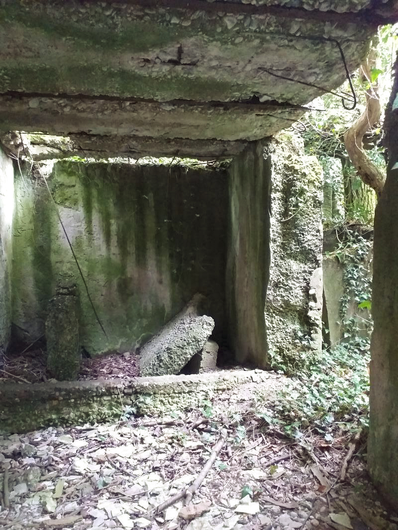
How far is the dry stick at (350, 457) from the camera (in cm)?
200.0
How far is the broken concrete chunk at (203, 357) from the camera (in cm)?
324.2
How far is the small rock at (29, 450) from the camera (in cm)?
227.1
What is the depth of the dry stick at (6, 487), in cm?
193.3
